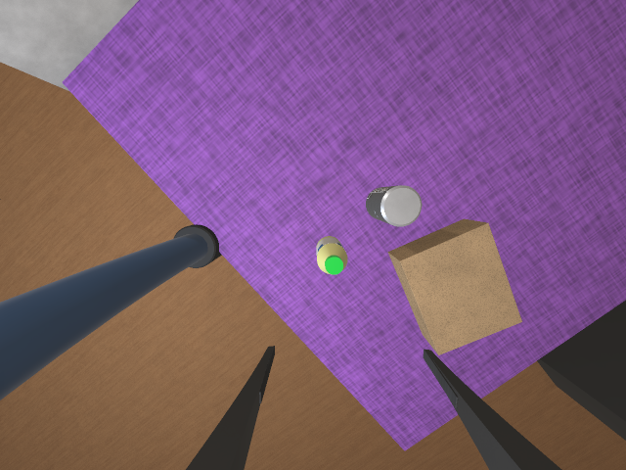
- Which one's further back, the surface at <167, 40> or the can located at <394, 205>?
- The surface at <167, 40>.
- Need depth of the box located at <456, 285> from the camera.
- Approximately 46.4 centimetres.
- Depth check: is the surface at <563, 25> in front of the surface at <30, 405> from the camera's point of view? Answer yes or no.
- Yes.
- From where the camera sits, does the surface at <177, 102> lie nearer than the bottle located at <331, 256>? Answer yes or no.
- No.
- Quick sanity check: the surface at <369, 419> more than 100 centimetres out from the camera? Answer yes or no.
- Yes.
